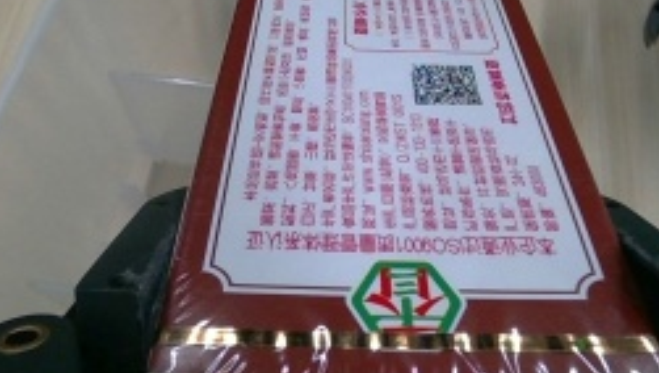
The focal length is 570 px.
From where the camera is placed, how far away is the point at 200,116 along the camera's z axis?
214mm

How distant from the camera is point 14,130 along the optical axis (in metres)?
0.159

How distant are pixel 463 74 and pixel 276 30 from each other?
31mm

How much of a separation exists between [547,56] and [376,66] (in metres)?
0.225

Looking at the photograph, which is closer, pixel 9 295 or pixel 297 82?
pixel 297 82

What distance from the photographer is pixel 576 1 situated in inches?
11.87

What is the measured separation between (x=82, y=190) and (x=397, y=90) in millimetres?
150

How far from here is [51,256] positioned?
18.4cm

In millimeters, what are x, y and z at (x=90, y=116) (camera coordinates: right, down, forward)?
(-83, -24, 197)

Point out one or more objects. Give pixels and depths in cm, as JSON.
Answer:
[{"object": "box", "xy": [389, 151], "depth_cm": 7.7}]

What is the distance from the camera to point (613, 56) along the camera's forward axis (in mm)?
285

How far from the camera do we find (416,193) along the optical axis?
2.85 inches

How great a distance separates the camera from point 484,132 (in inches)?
3.16

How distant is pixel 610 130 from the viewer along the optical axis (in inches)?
10.43

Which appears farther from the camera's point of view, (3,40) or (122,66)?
(3,40)

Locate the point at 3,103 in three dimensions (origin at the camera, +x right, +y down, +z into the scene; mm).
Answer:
(-89, -23, 155)

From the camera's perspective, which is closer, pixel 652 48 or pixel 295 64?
pixel 295 64
